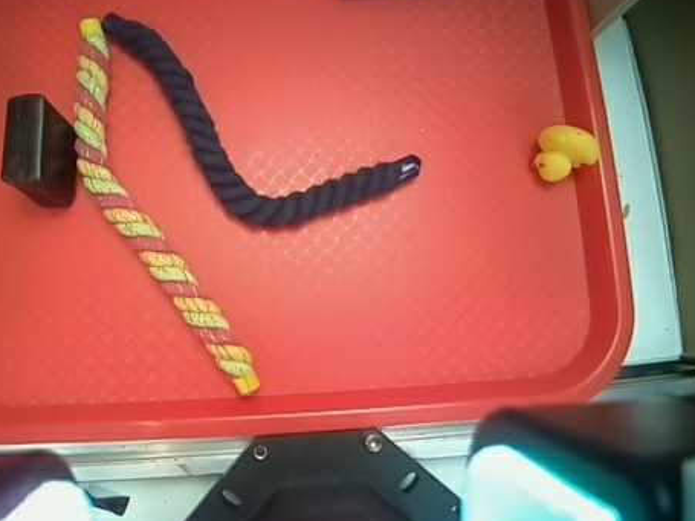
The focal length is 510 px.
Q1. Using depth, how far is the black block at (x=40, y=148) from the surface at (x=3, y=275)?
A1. 80mm

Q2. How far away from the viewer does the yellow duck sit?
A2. 303mm

